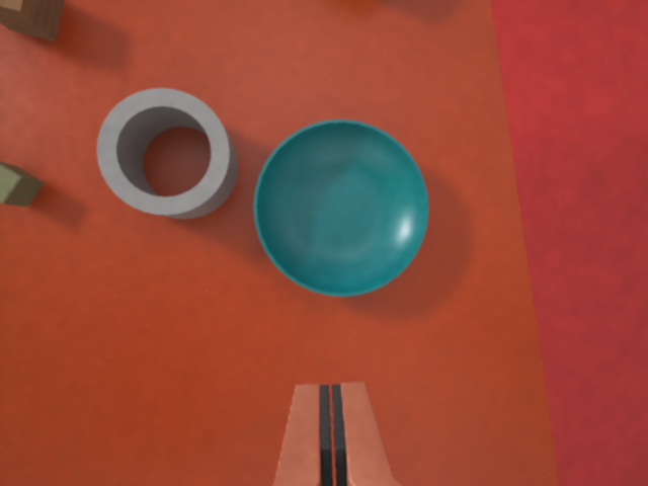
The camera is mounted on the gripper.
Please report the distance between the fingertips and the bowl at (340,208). 26 cm.
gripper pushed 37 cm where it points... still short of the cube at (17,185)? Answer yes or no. No.
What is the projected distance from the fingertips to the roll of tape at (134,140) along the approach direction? 23 cm.
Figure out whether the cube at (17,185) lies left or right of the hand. Left.
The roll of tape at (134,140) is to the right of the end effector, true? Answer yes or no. No.
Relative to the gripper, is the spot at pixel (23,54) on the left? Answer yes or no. Yes.
